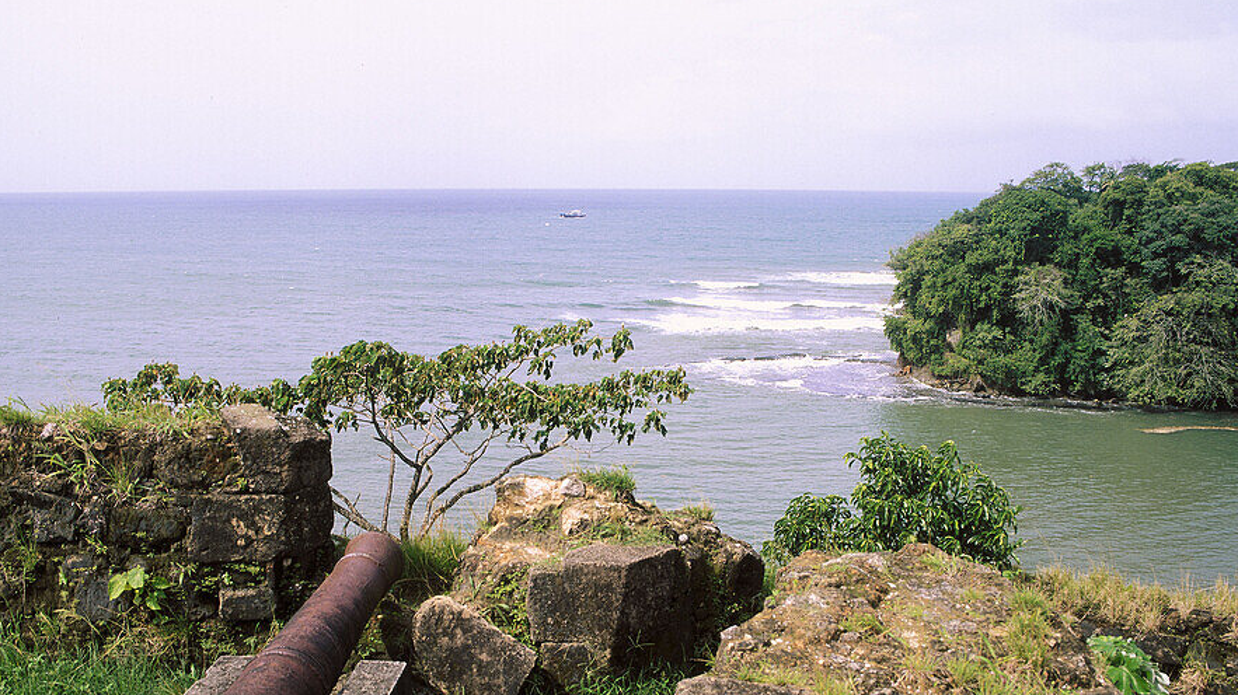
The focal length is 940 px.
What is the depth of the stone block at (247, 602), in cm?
546.5
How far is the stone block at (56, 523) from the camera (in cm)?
543.8
